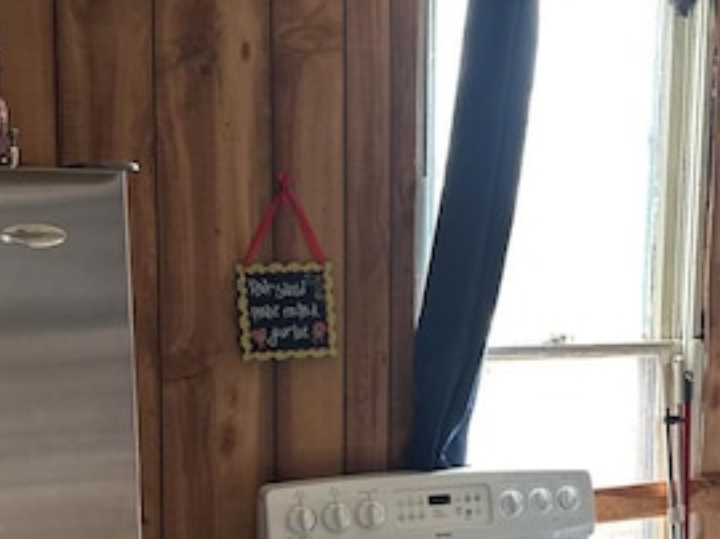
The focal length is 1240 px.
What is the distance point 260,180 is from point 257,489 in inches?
23.8

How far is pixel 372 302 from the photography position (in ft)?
8.41

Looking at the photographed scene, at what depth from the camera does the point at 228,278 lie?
2453mm

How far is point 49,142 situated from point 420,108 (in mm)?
733

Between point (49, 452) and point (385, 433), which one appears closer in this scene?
point (49, 452)

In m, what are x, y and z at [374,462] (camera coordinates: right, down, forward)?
(0.03, 0.40, 2.57)

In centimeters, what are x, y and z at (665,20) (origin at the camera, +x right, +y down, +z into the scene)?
(70, -57, 285)

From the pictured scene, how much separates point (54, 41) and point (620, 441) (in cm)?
151

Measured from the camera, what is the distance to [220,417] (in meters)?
2.46

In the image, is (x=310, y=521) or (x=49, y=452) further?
(x=310, y=521)

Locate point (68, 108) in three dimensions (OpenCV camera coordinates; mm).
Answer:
(-509, -280, 2345)

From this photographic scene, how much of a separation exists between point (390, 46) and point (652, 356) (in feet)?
3.15

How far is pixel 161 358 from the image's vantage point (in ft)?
7.93

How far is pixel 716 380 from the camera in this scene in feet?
9.41

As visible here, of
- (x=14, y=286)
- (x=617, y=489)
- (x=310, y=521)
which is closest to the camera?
(x=14, y=286)

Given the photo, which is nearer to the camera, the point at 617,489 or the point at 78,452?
the point at 78,452

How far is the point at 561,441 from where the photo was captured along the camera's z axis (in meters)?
2.85

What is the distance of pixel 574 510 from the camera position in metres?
2.55

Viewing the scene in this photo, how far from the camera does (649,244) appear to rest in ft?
9.51

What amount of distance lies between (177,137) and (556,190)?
2.84 feet

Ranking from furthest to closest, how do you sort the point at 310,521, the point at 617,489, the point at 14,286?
the point at 617,489
the point at 310,521
the point at 14,286

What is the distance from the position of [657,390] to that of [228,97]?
1.21 metres

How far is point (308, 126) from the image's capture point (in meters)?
2.50
